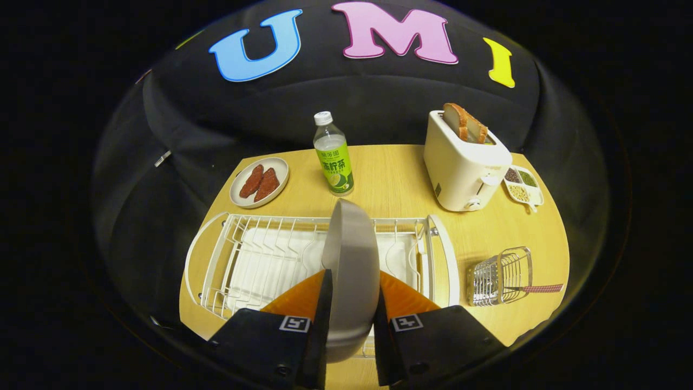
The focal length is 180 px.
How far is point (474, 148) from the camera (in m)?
0.23
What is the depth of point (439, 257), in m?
0.29
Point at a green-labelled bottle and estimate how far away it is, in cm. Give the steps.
Pixel: (333, 157)
Opposite edges: (318, 156), (348, 150)
Size in pixels = sqrt((348 - 318)^2 + (156 - 150)^2) = 31 px
Actual size ≈ 5.8 cm
Distance = focal length * actual size / size in pixels = 180 * 5.8 / 31 = 33.7 cm
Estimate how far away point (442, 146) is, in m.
0.29
